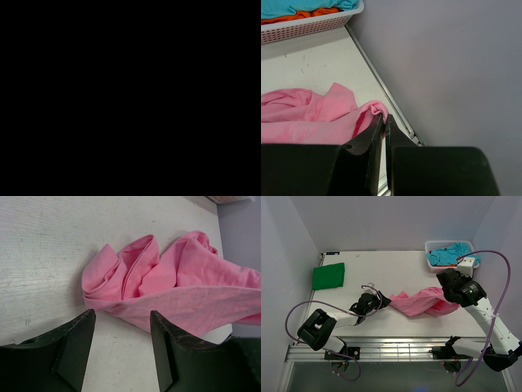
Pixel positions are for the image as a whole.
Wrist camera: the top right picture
The estimated distance from the spot at <318, 189> to the metal rail @ <383, 89> is 51.8 cm.
In this image, the depth of the pink t-shirt @ <310, 116> is roughly 38.5 cm.
Measured from the camera, the metal rail @ <383, 89> is 54.3 cm away.
The spot at <318, 189> sits 2.8 cm from the camera.
